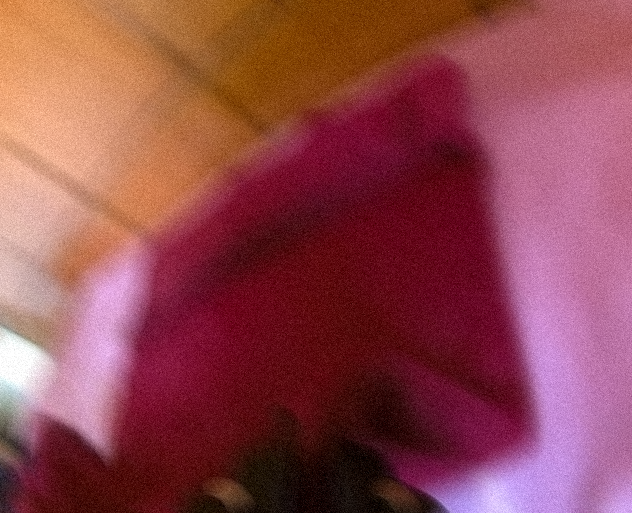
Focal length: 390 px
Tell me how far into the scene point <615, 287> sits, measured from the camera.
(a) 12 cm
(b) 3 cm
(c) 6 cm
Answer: (a) 12 cm
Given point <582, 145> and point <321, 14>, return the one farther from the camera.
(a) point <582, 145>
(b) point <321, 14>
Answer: (b) point <321, 14>
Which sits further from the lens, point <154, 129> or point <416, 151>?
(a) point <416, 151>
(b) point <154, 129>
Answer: (b) point <154, 129>
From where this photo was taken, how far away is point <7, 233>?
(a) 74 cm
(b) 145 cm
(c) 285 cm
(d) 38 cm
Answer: (a) 74 cm
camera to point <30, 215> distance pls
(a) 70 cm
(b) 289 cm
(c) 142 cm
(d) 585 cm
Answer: (a) 70 cm
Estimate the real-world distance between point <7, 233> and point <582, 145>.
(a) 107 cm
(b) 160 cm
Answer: (a) 107 cm
